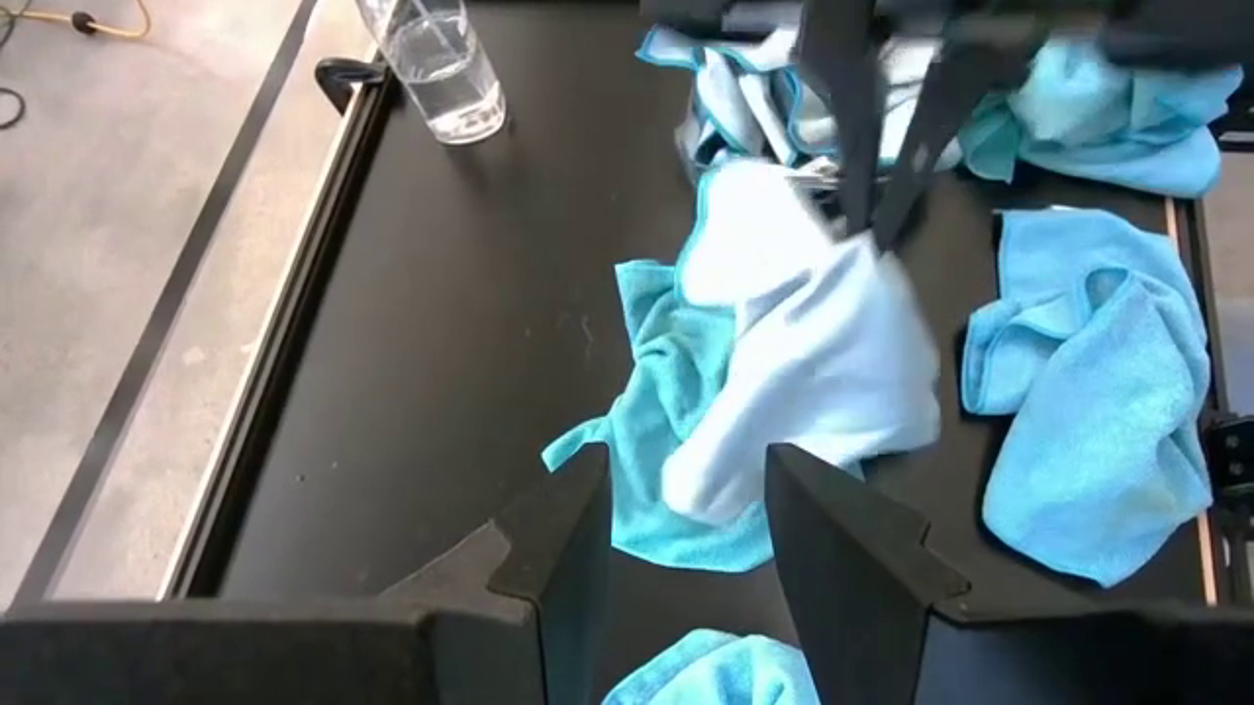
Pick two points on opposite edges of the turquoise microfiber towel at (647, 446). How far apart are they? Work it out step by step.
True span ≈ 23.7 cm
Edge pixels: (618, 265), (667, 565)
Apparent span = √((667 − 618)² + (565 − 265)²) = 304 px
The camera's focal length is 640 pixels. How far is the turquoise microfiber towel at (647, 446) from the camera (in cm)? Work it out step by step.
Distance from the camera = focal length × true span ÷ apparent span = 640 × 23.7 ÷ 304 = 49.9 cm
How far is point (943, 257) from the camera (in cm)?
51.4
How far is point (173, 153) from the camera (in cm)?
185.9
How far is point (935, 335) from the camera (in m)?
0.493
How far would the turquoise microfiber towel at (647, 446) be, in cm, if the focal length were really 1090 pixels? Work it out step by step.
Distance from the camera = focal length × true span ÷ apparent span = 1090 × 23.7 ÷ 304 = 85.0 cm
